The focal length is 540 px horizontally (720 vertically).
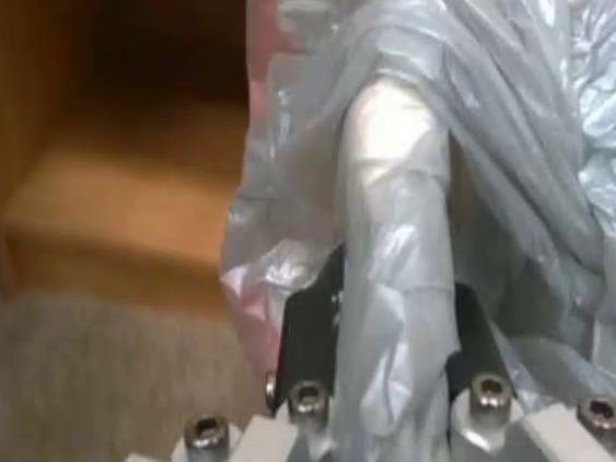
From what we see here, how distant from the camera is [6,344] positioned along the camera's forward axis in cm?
45.1

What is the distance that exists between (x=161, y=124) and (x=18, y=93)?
14.5cm

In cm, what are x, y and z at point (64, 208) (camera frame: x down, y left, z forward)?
(-1.4, 20.8, 46.3)

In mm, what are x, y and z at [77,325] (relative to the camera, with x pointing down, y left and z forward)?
(63, 201, 472)

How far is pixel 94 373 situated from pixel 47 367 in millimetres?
37

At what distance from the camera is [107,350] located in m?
0.464

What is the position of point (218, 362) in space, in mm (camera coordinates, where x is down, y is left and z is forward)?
(89, 79, 477)

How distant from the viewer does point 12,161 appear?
1.466 feet

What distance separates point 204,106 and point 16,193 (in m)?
0.204

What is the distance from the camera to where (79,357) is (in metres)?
0.455

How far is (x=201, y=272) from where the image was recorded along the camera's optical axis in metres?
0.471

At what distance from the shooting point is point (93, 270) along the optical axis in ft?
1.546

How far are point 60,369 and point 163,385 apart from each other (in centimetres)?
8.4

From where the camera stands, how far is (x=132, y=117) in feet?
1.821

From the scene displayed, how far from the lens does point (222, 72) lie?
0.637m

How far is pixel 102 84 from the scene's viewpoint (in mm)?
572

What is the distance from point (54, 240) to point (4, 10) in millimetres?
139
